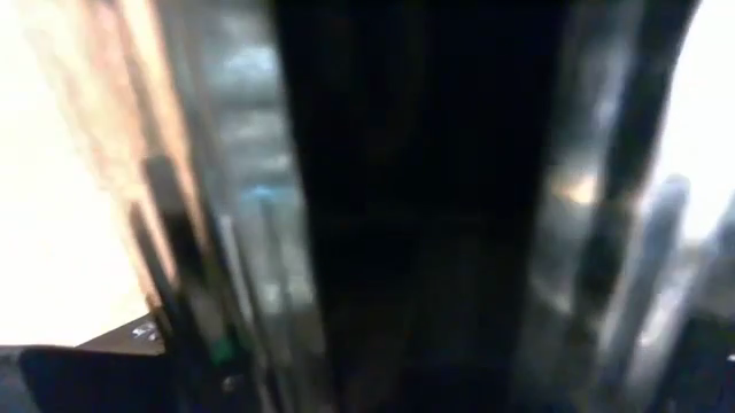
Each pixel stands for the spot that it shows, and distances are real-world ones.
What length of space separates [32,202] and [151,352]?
21.3 cm

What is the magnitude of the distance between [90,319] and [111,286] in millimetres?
27

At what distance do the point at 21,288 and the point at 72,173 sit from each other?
0.08 metres

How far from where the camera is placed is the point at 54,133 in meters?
0.20

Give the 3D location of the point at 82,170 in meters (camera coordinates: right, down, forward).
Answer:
(-0.163, -0.022, 0.208)

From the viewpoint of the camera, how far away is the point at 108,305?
0.25 meters

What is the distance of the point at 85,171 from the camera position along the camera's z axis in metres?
0.21

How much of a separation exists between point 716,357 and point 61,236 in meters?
0.28

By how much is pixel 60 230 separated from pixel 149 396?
0.22 m

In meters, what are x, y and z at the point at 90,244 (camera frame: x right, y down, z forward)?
(-0.172, 0.022, 0.226)

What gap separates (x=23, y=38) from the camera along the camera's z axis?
0.571ft

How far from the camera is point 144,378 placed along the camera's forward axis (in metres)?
0.05

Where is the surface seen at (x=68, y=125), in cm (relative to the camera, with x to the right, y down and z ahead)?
(-16.1, -4.5, 19.7)

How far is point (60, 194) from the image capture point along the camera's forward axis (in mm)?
207

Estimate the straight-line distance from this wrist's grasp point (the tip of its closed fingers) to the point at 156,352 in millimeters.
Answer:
69

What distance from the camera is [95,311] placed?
0.803ft

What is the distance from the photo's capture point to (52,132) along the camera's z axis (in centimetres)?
19.4

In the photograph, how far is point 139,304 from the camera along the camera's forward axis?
0.26 metres

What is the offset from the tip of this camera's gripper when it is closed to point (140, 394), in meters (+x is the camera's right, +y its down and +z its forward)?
(-0.041, 0.006, -0.060)

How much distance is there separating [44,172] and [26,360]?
21.9 centimetres
